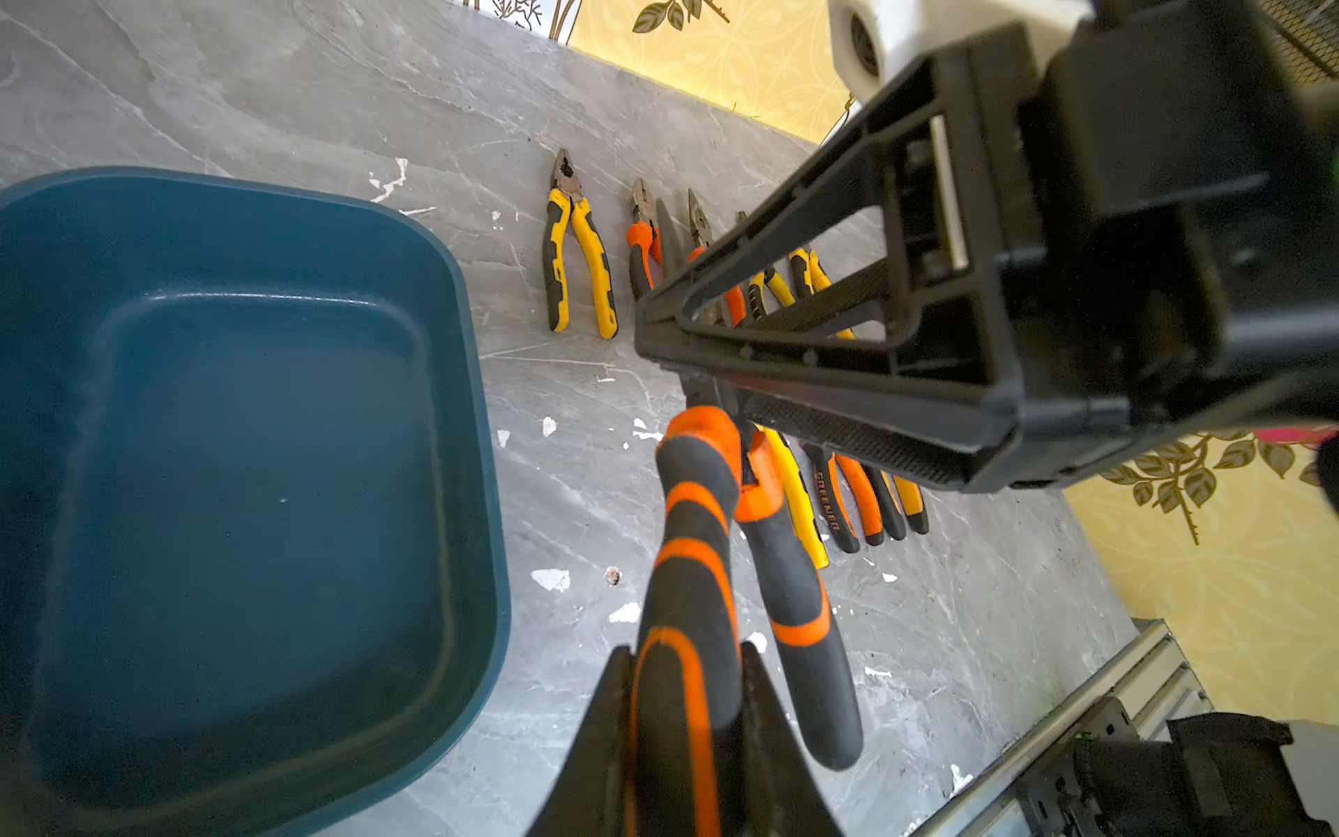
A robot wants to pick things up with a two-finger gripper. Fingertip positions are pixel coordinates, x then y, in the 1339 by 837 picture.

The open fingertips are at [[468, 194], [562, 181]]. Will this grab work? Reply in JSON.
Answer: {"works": false, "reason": "finger_hits_object"}

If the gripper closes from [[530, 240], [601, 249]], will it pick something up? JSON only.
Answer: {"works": true}

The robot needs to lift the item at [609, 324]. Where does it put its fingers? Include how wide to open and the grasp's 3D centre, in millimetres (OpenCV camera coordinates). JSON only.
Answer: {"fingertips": [[520, 269], [608, 244]], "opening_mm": 88, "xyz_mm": [-84, -110, 372]}

